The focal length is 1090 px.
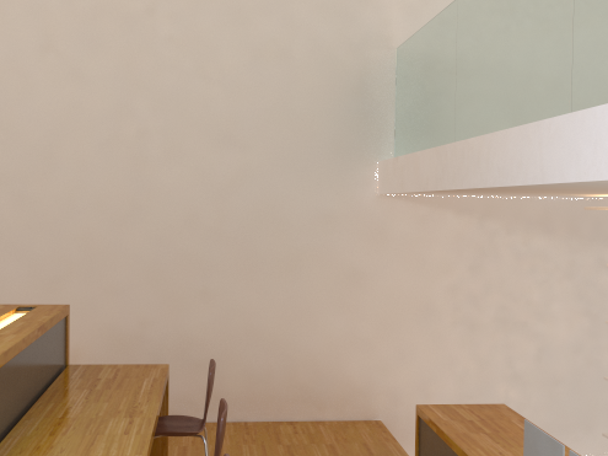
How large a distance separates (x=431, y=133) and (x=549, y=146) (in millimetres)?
2530

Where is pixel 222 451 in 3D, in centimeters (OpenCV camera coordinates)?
(-48, 132, 646)

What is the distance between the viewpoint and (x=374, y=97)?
7.39 m

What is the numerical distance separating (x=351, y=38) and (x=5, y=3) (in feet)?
7.41

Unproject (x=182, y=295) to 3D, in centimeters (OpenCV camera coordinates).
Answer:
(-81, 45, 731)

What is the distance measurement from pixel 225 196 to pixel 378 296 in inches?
49.0

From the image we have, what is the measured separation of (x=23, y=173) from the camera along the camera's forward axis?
7208 millimetres

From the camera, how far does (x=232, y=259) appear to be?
734 centimetres

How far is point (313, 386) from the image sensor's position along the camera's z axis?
24.3 ft

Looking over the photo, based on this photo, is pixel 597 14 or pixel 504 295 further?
pixel 504 295

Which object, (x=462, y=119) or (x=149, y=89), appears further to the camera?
(x=149, y=89)

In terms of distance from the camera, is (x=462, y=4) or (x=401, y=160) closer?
(x=462, y=4)

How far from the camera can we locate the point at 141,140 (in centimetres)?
727

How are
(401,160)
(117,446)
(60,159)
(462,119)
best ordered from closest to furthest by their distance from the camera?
(117,446), (462,119), (401,160), (60,159)

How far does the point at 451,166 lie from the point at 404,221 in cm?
230

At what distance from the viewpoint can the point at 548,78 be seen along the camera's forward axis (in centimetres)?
402

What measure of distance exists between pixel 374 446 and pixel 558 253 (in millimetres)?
2000

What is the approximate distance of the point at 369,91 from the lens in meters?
7.39

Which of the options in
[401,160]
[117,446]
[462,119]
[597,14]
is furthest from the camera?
[401,160]

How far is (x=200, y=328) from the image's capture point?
289 inches

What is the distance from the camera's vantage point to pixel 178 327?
7314 millimetres

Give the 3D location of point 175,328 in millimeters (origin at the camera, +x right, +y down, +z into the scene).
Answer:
(-857, 673, 7314)

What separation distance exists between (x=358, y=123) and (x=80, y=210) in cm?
193
